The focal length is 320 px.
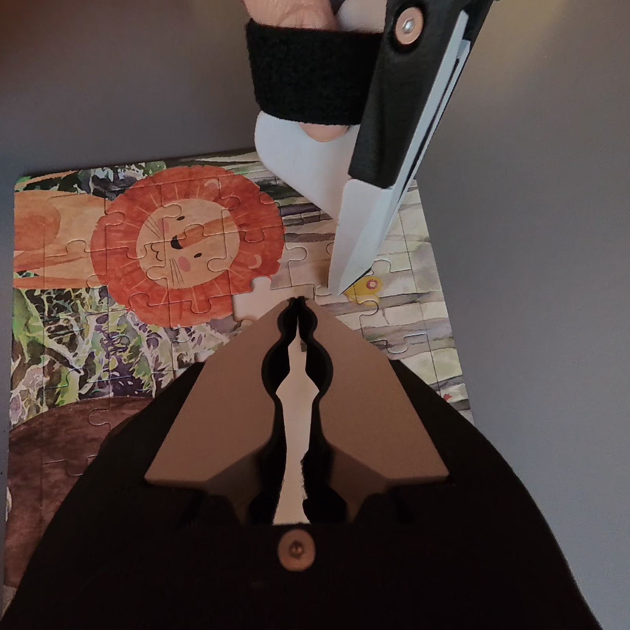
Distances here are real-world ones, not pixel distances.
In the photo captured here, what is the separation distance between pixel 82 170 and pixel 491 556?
234 mm

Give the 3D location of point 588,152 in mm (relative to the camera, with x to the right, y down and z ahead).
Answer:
(152, -90, 188)

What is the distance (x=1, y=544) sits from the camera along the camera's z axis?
129mm

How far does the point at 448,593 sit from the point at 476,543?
0.013 metres

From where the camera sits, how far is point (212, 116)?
0.612 ft

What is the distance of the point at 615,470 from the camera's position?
0.147 metres

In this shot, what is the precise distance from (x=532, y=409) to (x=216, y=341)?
0.509 ft

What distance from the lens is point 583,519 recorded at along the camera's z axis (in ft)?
0.465

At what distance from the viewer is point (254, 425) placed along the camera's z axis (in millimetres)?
74

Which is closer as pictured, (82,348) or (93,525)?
(93,525)

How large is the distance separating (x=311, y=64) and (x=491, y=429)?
0.523 feet

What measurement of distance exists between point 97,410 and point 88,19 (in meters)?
0.237

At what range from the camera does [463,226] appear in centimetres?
17.5

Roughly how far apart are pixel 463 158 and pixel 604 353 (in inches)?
4.88

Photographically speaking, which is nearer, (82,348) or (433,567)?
(433,567)

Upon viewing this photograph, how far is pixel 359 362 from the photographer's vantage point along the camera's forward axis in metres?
0.097

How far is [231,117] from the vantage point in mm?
187

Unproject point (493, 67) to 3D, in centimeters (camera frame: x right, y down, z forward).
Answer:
(10.5, -14.6, 20.1)

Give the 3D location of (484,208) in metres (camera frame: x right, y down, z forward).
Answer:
(0.091, -0.057, 0.178)

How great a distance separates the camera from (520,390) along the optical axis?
15.5 cm
